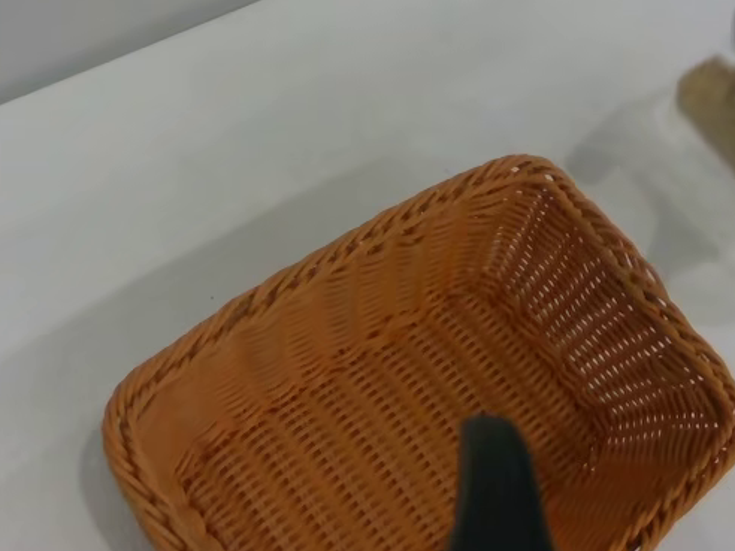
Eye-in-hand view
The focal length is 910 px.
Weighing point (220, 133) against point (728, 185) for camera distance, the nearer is point (220, 133).
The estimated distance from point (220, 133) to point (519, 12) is 10 inches.
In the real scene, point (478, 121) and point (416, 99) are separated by 2 inches, point to point.
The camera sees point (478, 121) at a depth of 26 inches.
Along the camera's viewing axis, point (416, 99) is 25 inches out.
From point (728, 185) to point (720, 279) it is 3 inches.
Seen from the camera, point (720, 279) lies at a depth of 25 inches.
